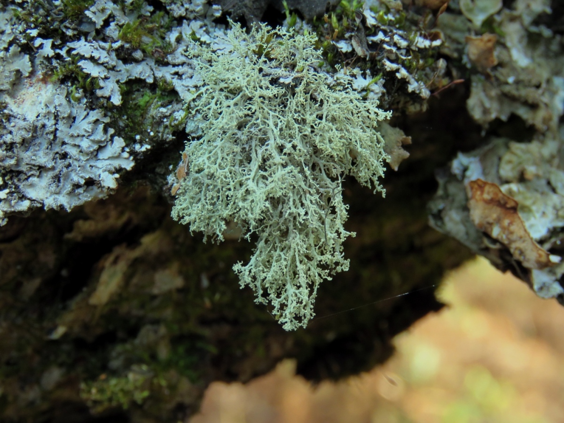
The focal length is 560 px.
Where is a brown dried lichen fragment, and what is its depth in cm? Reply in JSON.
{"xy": [504, 223], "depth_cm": 9.0}
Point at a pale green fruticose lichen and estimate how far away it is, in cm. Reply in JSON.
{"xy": [278, 162], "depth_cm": 7.4}
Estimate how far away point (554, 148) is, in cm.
9.7
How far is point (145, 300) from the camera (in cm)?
10.6
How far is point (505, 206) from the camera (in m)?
0.090
